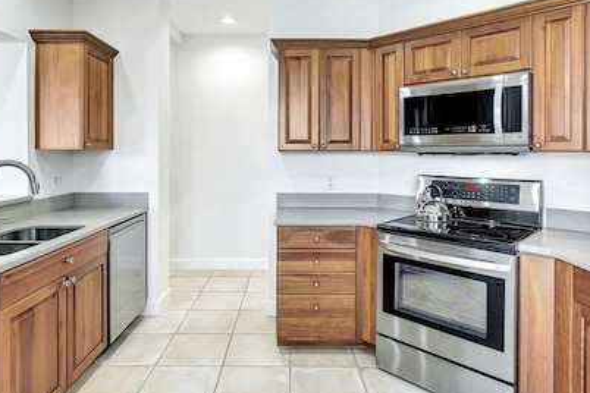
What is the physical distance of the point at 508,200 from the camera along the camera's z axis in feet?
9.04

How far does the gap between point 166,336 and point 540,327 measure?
2.53 metres

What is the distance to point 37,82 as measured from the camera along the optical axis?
285 centimetres

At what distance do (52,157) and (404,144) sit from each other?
2727 millimetres

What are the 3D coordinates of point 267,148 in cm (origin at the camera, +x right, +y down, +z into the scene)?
(-24, -43, 345)

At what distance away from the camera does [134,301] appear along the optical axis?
10.7 feet

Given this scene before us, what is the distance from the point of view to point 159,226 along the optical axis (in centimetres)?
355

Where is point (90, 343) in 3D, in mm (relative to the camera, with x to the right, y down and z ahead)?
(-1296, 917, 2616)

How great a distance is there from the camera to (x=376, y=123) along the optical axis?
3046 millimetres

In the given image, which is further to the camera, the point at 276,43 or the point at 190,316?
the point at 190,316

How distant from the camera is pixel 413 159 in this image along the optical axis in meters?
3.26

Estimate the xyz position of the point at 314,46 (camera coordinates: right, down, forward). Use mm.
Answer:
(153, -1173, 3005)

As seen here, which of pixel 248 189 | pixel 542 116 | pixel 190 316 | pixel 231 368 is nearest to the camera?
pixel 542 116

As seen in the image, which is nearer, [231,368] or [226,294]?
[231,368]

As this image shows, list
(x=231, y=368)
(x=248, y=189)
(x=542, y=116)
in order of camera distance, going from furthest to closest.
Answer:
(x=248, y=189) → (x=231, y=368) → (x=542, y=116)

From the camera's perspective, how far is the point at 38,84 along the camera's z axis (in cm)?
284

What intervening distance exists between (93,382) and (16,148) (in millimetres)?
1682

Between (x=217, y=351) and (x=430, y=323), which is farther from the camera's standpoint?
(x=217, y=351)

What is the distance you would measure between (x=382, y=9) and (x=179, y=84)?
8.26ft

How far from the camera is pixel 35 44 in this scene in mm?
2809

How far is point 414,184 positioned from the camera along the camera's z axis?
3.25 m

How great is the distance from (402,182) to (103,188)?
2.55 m

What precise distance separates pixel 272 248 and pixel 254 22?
2421 mm
